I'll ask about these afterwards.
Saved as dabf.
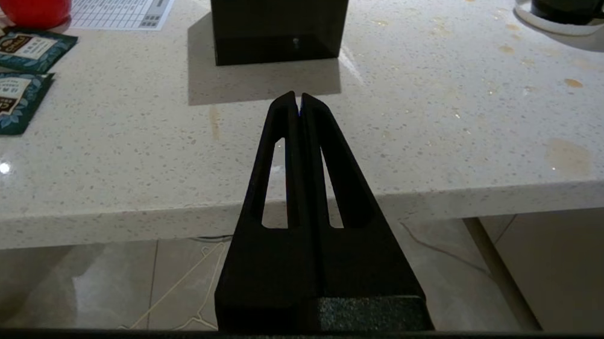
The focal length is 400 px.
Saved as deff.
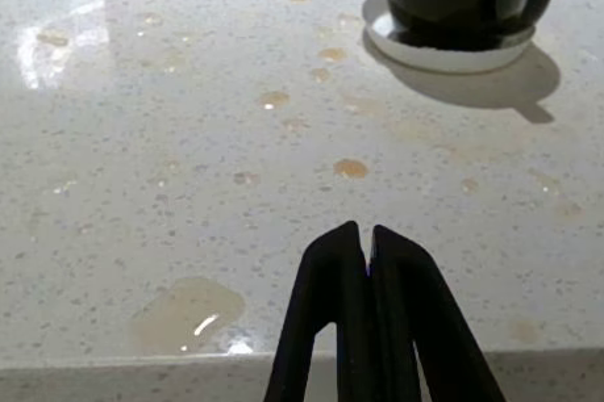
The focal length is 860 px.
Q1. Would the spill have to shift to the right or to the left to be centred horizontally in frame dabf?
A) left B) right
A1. A) left

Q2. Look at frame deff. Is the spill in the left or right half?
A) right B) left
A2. B) left

